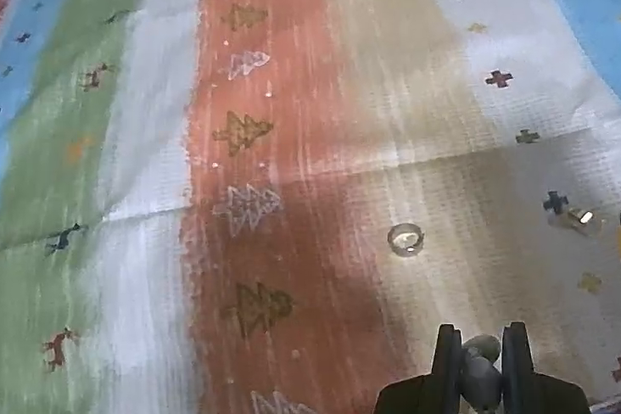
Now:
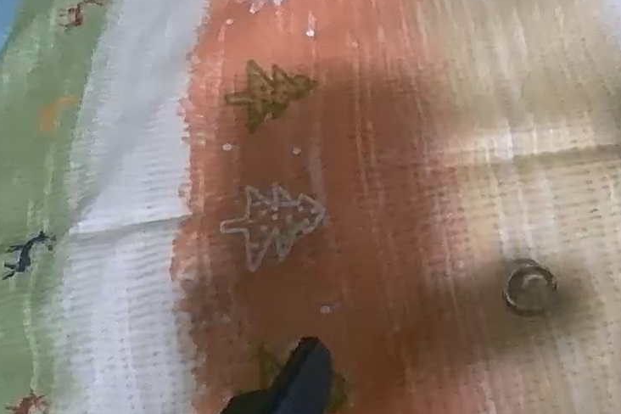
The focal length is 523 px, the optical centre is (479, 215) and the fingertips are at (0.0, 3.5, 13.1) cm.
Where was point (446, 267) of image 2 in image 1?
[354, 230]
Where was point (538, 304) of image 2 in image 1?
[413, 250]
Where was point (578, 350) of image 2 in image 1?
[440, 277]
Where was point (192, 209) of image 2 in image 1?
[192, 203]
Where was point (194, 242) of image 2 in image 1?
[195, 220]
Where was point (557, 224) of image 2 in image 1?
[426, 202]
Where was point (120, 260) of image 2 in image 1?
[142, 235]
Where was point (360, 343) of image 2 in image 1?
[300, 278]
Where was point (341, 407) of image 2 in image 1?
[288, 314]
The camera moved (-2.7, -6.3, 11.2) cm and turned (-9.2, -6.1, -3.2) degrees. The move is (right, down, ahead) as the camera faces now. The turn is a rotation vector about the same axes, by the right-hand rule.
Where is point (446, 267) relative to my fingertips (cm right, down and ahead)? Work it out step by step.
Match in image 1: (354, 230)
Lens distortion: small
With the camera's turn undone = (354, 230) rotated by (9.2, 6.1, 3.2) degrees = (413, 141)
Disparity in y = 141 - 267 = -126 px
Pixels from centre = 141 - 215 = -74 px
Depth = (focal length * move down - pixels from centre * move ahead) / disparity = (523 * (-6.3) - (-74) * 11.2) / (-126) = (-3294.9 - (-828.8)) / (-126) = -2466.1 / (-126) = 19.6 cm
Right of the camera = (x - centre x) * depth / focal length = (446 - 479) * 19.6 / 523 = -1.2 cm
Down from the camera = (y - centre y) * depth / focal length = (267 - 215) * 19.6 / 523 = 1.9 cm
From the fingertips = (right, down, depth) - fingertips = (-1.2, 1.9, 19.6) - (0.0, 3.5, 13.1) = (-1.2, -1.6, 6.5) cm
Between the fingers? no
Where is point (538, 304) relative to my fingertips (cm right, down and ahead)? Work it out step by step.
Match in image 1: (413, 250)
Lens distortion: small
With the camera's turn undone = (413, 250) rotated by (9.2, 6.1, 3.2) degrees = (470, 164)
Disparity in y = 164 - 304 = -140 px
Pixels from centre = 164 - 215 = -51 px
Depth = (focal length * move down - pixels from centre * move ahead) / disparity = (523 * (-6.3) - (-51) * 11.2) / (-140) = (-3294.9 - (-571.2)) / (-140) = -2723.7 / (-140) = 19.5 cm
Right of the camera = (x - centre x) * depth / focal length = (538 - 479) * 19.5 / 523 = 2.2 cm
Down from the camera = (y - centre y) * depth / focal length = (304 - 215) * 19.5 / 523 = 3.3 cm
From the fingertips = (right, down, depth) - fingertips = (2.2, 3.3, 19.5) - (0.0, 3.5, 13.1) = (2.2, -0.2, 6.4) cm
Between the fingers? no
